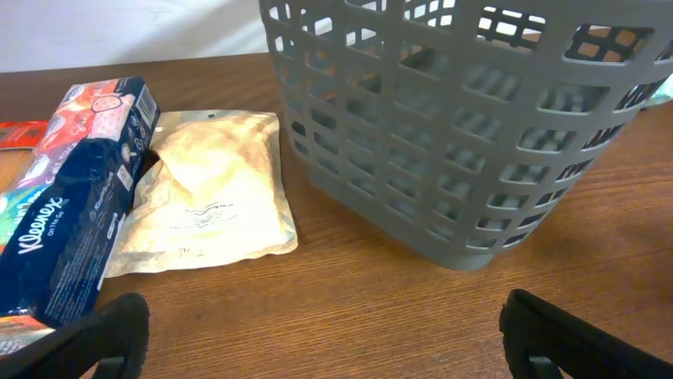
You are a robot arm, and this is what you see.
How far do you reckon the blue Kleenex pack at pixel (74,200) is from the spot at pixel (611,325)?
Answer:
about 39.3 cm
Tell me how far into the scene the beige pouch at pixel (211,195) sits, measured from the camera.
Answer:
about 30.8 cm
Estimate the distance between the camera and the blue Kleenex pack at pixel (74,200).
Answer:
about 24.0 cm
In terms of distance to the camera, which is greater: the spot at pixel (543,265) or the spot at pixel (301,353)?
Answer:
the spot at pixel (543,265)
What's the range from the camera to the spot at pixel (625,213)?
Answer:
about 32.1 cm
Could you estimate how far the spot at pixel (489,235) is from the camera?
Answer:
about 22.5 cm
